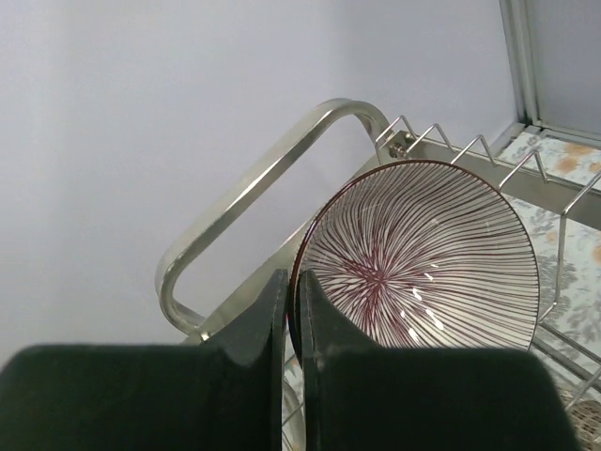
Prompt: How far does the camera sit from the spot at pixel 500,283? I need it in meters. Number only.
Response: 0.169

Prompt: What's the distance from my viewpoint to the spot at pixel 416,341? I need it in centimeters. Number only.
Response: 18.3

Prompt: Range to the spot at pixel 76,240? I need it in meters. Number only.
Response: 0.405

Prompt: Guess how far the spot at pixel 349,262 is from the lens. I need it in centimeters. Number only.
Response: 18.2

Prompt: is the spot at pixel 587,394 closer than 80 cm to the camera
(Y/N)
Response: Y.

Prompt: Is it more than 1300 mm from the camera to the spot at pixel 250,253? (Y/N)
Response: N.

